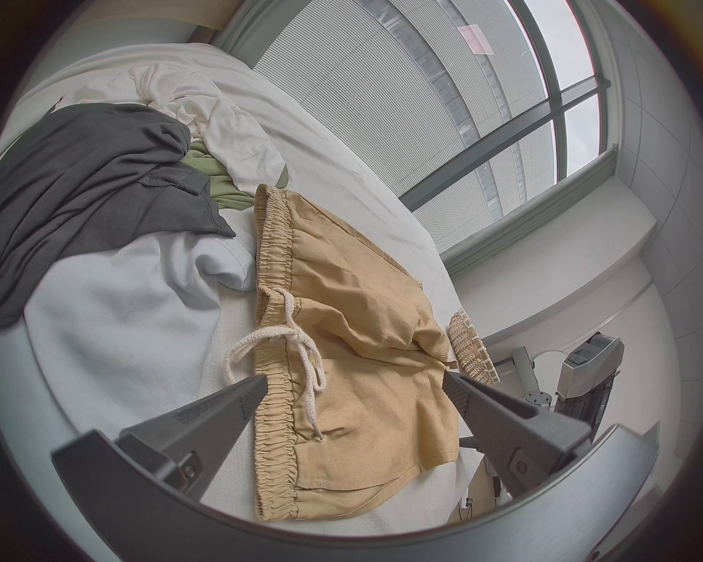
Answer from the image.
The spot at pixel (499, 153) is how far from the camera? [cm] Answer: Approximately 106.4 cm.
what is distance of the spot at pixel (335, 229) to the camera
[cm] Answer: Approximately 25.5 cm.
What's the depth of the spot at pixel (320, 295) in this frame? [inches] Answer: Approximately 6.8 in.
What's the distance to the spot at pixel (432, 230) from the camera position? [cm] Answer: Approximately 165.4 cm.
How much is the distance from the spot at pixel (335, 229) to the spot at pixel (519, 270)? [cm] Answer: Approximately 213.0 cm.
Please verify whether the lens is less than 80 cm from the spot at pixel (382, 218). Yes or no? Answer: Yes.
